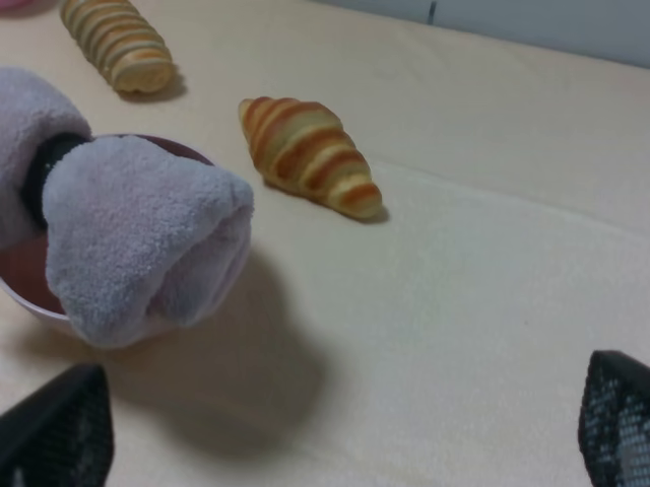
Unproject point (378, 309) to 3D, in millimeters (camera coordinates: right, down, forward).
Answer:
(39, 44, 428)

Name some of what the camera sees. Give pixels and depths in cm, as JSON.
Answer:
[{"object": "towel", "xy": [131, 222], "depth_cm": 28.1}, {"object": "bowl", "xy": [29, 278], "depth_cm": 37.0}]

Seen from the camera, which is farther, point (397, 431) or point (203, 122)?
point (203, 122)

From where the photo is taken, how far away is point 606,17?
2.014 feet

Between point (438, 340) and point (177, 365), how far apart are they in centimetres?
17.4

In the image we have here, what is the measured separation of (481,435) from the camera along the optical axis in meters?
0.378

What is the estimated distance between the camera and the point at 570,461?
37.2cm

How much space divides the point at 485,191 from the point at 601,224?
0.308ft

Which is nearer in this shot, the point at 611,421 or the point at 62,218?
the point at 611,421

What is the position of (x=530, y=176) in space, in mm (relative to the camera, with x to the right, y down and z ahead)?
(177, -61, 524)

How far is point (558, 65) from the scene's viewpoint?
0.628m

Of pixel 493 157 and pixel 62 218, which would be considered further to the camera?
pixel 493 157

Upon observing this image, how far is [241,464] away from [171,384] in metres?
0.068

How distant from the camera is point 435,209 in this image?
0.492 meters

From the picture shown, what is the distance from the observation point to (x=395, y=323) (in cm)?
42.3

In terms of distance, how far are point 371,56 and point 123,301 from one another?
41.9cm

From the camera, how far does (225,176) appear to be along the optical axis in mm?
315

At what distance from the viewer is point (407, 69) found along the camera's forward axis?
1.980 ft
